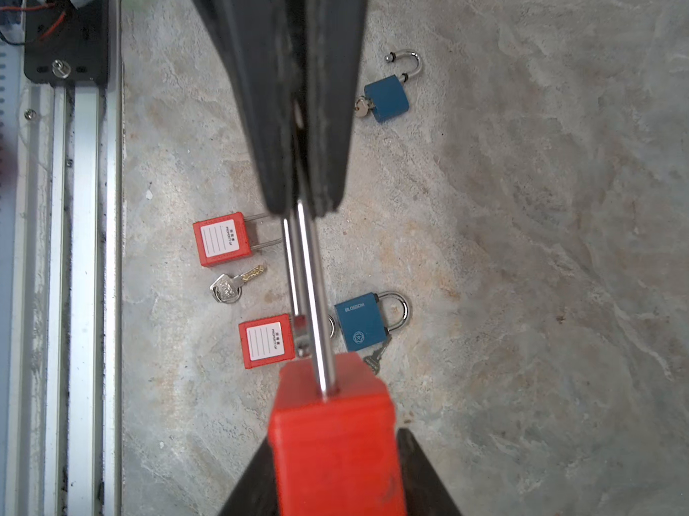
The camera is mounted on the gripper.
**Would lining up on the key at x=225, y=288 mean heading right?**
no

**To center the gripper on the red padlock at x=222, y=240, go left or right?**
left

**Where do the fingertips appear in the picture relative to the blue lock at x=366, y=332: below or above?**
below

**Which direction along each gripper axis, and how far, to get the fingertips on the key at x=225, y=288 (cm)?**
left 9.6 centimetres, down 8.1 centimetres and forward 21.5 centimetres

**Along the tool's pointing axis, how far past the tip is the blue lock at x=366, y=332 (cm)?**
about 19.1 centimetres

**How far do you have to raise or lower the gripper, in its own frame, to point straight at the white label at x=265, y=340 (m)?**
down 0.110 metres

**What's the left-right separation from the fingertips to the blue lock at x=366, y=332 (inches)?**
right 1.4 inches

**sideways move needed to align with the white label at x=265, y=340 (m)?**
left 0.055 metres

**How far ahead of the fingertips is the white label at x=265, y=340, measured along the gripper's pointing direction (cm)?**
about 17.9 centimetres

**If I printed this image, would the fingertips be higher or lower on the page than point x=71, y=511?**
higher

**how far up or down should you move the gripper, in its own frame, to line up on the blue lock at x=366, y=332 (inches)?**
down 4.4 inches

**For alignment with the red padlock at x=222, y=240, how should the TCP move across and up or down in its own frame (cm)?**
left 9.5 centimetres and down 3.8 centimetres

